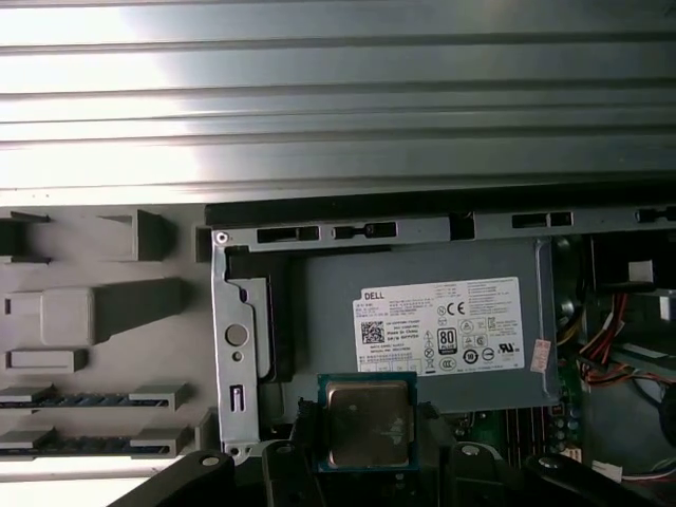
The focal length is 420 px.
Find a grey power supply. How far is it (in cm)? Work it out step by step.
Location: (423, 306)
Endpoints: (305, 336), (553, 321)
Span in the image = sqrt((553 - 305)^2 + (336 - 321)^2) = 248 px
True span ≈ 11.5 cm
Depth = focal length * true span / span in the image = 420 * 11.5 / 248 = 19.5 cm
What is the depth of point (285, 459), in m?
0.103
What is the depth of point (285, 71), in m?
0.349
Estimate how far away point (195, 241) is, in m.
0.305
